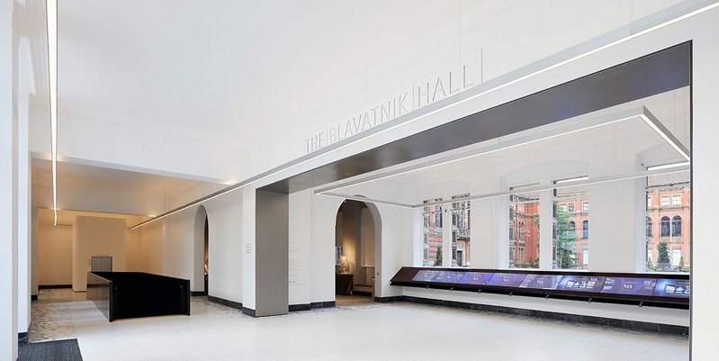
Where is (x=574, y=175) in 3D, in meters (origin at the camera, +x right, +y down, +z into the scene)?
(4.19, -0.09, 9.77)

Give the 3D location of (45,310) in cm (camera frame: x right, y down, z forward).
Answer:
(-709, 292, 1130)

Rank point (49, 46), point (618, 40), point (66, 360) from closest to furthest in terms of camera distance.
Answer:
point (618, 40) < point (49, 46) < point (66, 360)

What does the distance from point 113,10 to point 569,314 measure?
28.3ft

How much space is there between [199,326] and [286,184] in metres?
2.90

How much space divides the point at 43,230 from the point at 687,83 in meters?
22.4

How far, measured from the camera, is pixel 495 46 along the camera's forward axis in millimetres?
4434

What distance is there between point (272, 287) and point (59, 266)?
569 inches

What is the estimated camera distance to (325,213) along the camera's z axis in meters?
11.6

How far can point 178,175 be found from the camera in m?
9.37

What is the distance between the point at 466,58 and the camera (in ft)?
15.6

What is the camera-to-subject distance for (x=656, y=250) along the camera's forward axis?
28.0ft

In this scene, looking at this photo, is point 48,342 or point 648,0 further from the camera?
point 48,342

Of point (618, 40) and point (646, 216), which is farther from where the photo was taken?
point (646, 216)

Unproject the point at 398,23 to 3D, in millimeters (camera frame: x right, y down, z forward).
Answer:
(382, -1544, 4938)

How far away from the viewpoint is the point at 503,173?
10945 millimetres

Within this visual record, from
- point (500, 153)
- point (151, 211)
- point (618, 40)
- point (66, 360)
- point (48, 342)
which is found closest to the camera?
point (618, 40)

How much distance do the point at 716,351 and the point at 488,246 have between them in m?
8.50

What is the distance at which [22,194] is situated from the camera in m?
6.81

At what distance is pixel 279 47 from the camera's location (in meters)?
5.55

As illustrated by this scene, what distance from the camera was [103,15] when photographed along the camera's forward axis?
4.85 meters

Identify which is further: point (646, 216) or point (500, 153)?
point (500, 153)

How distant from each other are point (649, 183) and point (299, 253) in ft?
22.6
